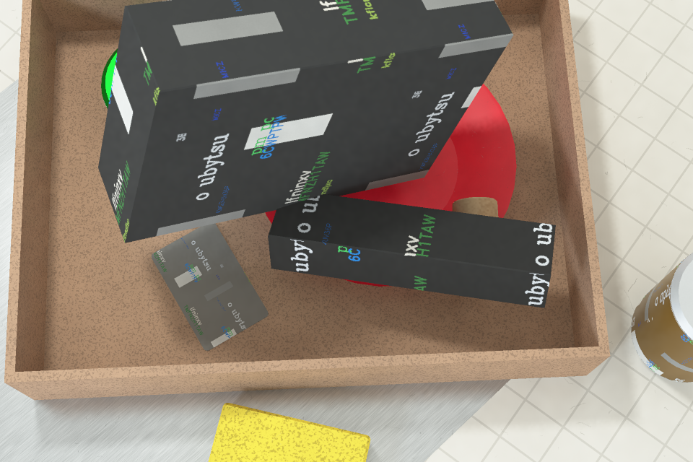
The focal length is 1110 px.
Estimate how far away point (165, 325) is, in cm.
81.1
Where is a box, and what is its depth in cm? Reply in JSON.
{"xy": [415, 248], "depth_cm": 73.5}
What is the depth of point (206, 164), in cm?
66.8
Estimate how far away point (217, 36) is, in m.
0.610
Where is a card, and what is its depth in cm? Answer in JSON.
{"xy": [209, 286], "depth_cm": 81.9}
